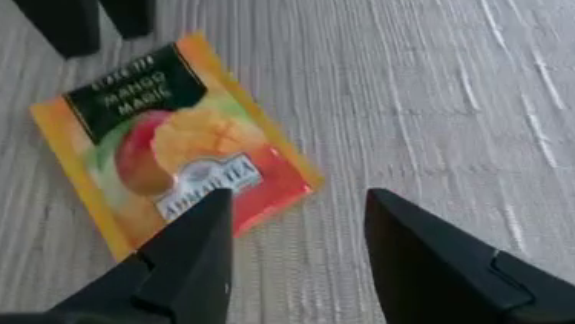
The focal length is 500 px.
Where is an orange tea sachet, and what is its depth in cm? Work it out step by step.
Location: (161, 135)
Edges: (83, 199), (254, 103)
Span in the image = √((254 − 83)² + (199 − 103)²) = 196 px
Actual span ≈ 6.4 cm
Depth = focal length × actual span ÷ span in the image = 500 × 6.4 ÷ 196 = 16.3 cm
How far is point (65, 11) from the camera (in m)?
0.133
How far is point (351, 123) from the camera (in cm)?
17.6
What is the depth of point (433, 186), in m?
0.162
